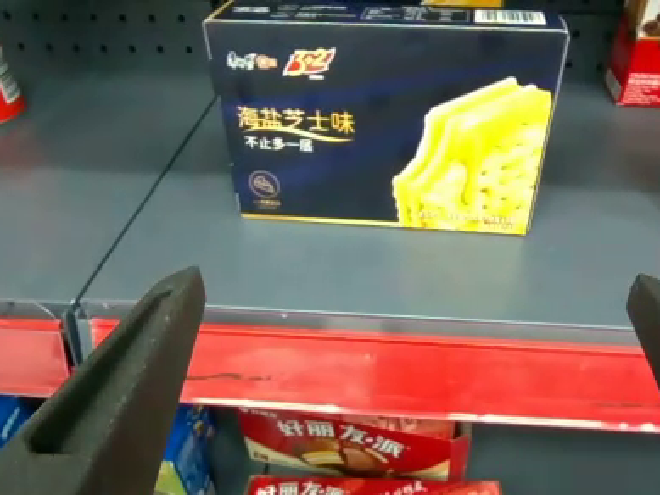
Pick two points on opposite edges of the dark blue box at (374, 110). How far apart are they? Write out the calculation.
Real span ≈ 15.9 cm
Edge pixels: (221, 101), (550, 121)
Apparent span = sqrt((550 - 221)^2 + (121 - 101)^2) = 330 px
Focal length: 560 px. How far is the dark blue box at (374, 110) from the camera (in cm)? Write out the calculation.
Distance from the camera = focal length * real span / apparent span = 560 * 15.9 / 330 = 27.0 cm
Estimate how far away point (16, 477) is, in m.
0.07
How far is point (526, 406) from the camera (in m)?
0.26
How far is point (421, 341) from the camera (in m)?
0.26
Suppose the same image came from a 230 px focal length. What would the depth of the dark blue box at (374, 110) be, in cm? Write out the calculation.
Distance from the camera = focal length * real span / apparent span = 230 * 15.9 / 330 = 11.1 cm
